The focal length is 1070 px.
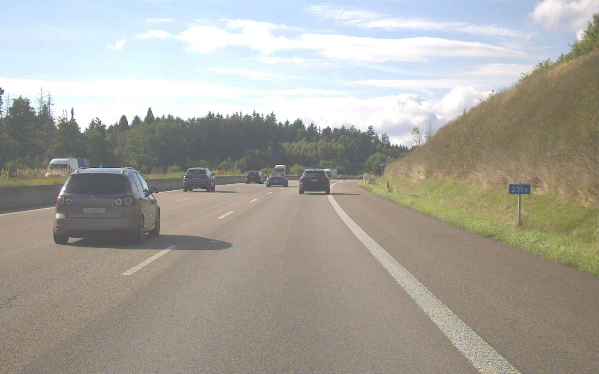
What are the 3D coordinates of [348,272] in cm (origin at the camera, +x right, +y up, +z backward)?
(76, -131, -1582)

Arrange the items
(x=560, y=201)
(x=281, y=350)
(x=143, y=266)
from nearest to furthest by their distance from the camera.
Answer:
(x=281, y=350), (x=143, y=266), (x=560, y=201)

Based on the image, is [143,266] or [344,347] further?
[143,266]

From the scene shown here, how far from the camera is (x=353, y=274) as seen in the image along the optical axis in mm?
15519

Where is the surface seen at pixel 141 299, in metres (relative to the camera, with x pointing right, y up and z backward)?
(-1.83, -1.35, -12.54)

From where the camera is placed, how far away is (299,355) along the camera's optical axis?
8.83 meters

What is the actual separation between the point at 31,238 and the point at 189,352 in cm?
1471

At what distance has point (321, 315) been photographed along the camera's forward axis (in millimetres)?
11242

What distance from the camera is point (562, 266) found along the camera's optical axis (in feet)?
54.9

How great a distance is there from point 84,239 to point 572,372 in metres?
12.7

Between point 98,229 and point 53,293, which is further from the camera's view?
point 98,229

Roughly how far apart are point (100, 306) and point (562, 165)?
26513 millimetres

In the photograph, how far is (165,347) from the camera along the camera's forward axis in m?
9.21

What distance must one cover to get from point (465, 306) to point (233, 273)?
185 inches

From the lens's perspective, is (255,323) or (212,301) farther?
(212,301)

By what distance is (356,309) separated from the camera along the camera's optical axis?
11.7 m

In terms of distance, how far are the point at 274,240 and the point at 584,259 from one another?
24.3 feet

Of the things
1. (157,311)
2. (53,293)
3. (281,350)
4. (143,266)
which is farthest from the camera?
(143,266)

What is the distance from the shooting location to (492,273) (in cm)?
1576

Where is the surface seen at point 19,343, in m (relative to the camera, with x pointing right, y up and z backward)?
(-2.43, -1.39, -9.32)

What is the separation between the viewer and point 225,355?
8785mm

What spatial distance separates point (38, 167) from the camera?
47.0 meters

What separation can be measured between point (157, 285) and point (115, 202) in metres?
5.82
